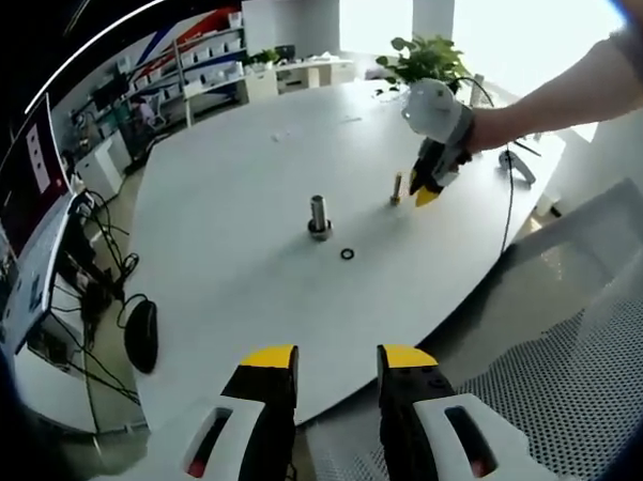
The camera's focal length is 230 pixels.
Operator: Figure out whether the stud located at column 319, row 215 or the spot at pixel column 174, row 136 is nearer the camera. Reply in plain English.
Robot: The stud located at column 319, row 215 is closer.
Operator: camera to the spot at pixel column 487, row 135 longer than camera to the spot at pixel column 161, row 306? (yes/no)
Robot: No.
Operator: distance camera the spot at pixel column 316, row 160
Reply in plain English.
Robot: Approximately 0.492 metres.
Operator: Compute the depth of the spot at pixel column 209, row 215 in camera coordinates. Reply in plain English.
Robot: It's about 0.404 metres away.
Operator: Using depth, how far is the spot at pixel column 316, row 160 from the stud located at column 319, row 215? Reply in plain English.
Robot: Roughly 0.235 metres.
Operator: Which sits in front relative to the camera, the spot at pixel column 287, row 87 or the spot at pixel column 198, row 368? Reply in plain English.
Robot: The spot at pixel column 198, row 368, by the look of it.
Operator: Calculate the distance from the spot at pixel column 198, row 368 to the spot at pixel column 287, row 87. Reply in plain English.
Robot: Close to 4.782 metres.
